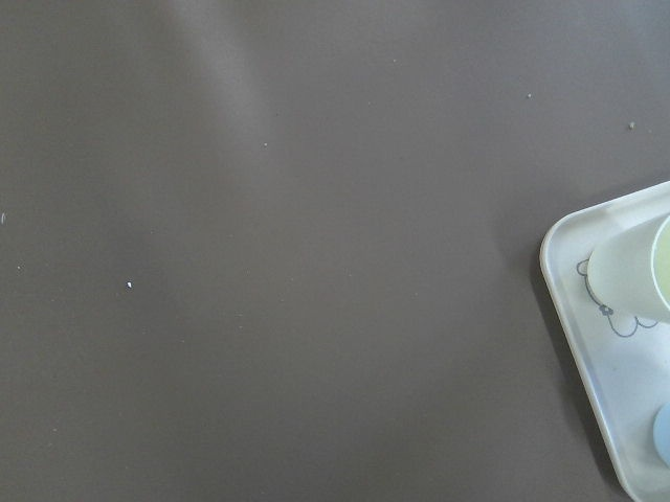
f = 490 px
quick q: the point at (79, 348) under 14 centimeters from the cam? No.
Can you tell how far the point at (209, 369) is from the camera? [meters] ~0.336 meters.
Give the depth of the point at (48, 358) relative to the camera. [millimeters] ~331 millimeters.
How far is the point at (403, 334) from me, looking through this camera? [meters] ~0.346 meters.
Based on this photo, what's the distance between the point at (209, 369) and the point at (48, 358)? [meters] ~0.109 meters.
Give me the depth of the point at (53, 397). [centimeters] ~32.9 centimeters.
